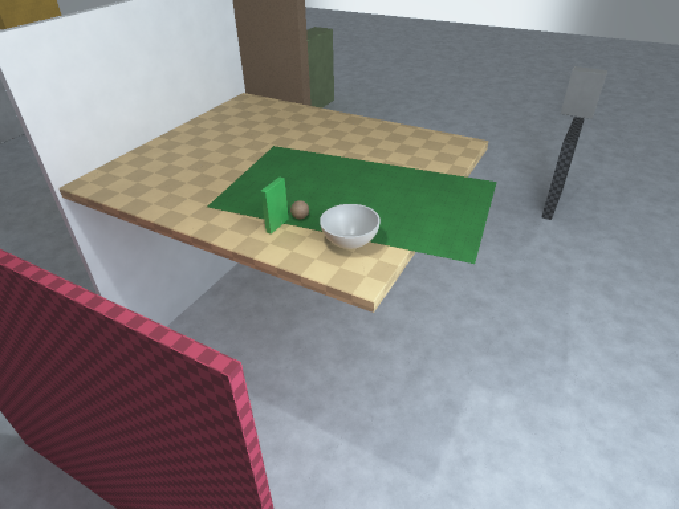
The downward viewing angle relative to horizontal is 38 deg.
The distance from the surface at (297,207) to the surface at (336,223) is 9.3 centimeters.
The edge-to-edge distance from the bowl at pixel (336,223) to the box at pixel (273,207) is 9.8 centimeters.
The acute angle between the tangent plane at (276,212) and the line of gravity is 0 deg.
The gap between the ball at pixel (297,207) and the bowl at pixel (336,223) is 6.7 centimeters.
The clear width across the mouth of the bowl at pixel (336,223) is 11.0 centimeters.
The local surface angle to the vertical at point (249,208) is 90 deg.
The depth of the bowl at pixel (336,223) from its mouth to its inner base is 5.0 centimeters.
